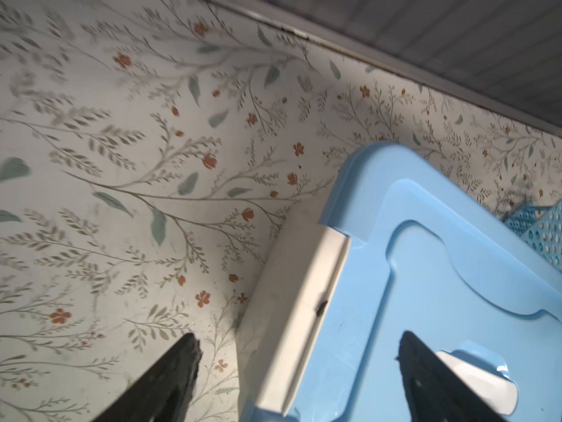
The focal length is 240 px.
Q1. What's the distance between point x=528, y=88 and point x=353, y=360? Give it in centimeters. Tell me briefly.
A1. Measured in 3D, the distance from point x=528, y=88 to point x=353, y=360 is 63.3 centimetres.

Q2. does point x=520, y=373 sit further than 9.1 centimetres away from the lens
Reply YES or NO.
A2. YES

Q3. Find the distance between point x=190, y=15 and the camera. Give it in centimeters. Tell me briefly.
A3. Seen from the camera, point x=190, y=15 lies at a depth of 28.5 centimetres.

